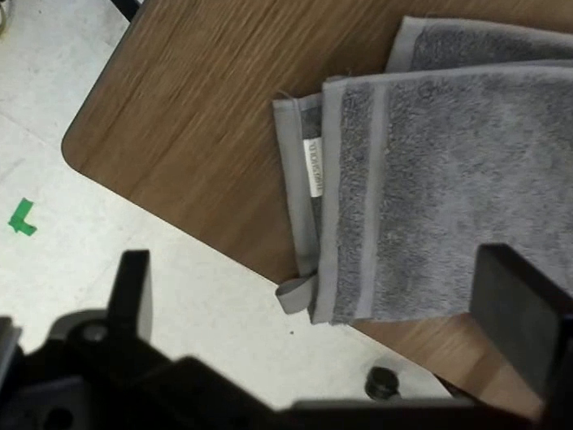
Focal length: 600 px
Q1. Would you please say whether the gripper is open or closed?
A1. The gripper is open.

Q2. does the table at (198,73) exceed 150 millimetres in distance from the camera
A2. Yes.

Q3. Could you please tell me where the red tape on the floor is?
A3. The tape is green, at the left.

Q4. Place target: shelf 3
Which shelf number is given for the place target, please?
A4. Shelf 3

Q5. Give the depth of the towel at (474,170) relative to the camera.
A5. 388 millimetres.

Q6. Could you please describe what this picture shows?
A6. Grey towelling lies on a brown wood-grain table above a pale floor, with dark gripper fingers at the edges of the view.

